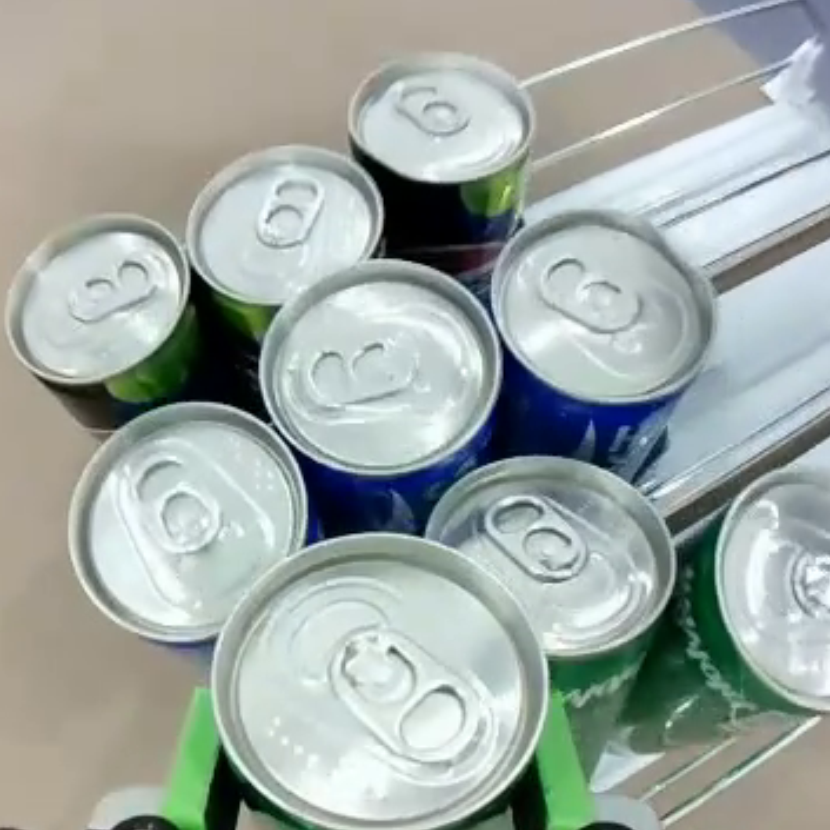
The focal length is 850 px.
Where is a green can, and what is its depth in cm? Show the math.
Pixel: (377, 720)
Endpoints: (216, 650), (498, 810)
Apparent size = √((498 - 216)² + (810 - 650)²) = 324 px
Real size ≈ 4.6 cm
Depth = focal length · real size / apparent size = 850 · 4.6 / 324 = 12.1 cm
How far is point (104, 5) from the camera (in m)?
0.426
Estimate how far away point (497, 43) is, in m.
0.387
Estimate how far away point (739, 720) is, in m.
0.173
